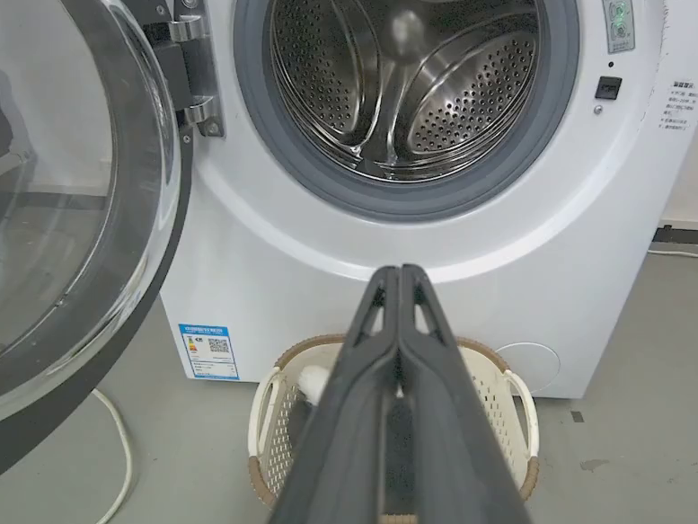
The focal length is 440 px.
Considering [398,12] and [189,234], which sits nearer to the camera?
[189,234]

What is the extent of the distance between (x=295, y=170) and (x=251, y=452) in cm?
29.7

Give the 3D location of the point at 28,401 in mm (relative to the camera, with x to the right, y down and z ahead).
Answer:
(-188, 82, 280)

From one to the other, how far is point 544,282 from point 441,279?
0.128 metres

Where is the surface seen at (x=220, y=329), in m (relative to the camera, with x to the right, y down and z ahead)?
(-0.173, 0.093, 0.627)

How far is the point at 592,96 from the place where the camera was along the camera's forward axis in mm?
406

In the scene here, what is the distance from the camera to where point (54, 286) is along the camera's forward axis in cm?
36.4

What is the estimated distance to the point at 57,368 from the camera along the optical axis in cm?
29.4

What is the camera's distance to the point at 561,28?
37.5 centimetres

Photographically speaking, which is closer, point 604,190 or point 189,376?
point 604,190

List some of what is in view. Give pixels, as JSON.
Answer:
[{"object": "door", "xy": [2, 211]}]

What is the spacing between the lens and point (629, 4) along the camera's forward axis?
356 millimetres

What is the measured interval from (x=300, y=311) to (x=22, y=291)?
30.3 cm

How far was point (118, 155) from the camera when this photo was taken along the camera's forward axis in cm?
35.8

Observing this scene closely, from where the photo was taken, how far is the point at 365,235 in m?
0.532

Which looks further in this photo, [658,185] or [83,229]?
[658,185]

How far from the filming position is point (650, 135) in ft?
1.306

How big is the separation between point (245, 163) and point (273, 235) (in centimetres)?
9.0
